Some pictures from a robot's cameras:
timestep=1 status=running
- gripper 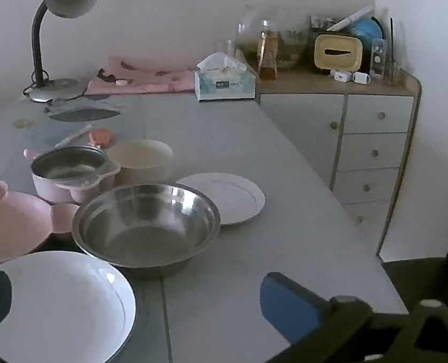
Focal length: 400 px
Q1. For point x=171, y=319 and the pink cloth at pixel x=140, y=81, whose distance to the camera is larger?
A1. Of point x=171, y=319 and the pink cloth at pixel x=140, y=81, the one sitting further away is the pink cloth at pixel x=140, y=81.

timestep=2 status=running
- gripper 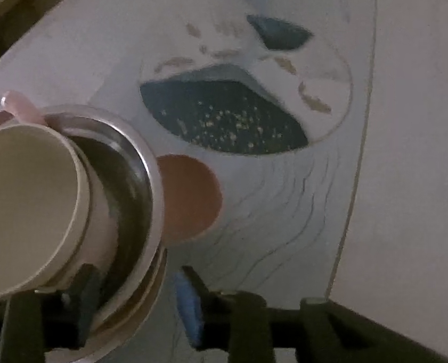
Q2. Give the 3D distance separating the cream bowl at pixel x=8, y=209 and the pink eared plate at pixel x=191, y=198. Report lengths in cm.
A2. The distance of the cream bowl at pixel x=8, y=209 from the pink eared plate at pixel x=191, y=198 is about 11.7 cm.

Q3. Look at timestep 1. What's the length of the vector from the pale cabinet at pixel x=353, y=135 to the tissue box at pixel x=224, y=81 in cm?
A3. The tissue box at pixel x=224, y=81 lies at a distance from the pale cabinet at pixel x=353, y=135 of about 48.3 cm.

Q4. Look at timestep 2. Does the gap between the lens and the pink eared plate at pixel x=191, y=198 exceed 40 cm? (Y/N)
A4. N

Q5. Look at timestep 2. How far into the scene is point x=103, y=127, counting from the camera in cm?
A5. The scene depth at point x=103, y=127 is 21.7 cm.

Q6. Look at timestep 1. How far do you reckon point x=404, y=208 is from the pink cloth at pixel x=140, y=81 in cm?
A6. The straight-line distance between point x=404, y=208 and the pink cloth at pixel x=140, y=81 is 105.8 cm.

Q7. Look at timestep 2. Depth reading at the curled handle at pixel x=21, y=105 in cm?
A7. The curled handle at pixel x=21, y=105 has a depth from the camera of 21.5 cm.

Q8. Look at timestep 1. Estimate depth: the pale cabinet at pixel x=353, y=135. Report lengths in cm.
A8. From the lens, the pale cabinet at pixel x=353, y=135 is about 125.1 cm away.

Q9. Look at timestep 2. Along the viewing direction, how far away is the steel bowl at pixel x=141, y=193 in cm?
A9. Relative to the camera, the steel bowl at pixel x=141, y=193 sits at a depth of 20.3 cm.

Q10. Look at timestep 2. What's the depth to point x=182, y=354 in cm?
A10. Looking through the camera, point x=182, y=354 is about 24.5 cm away.

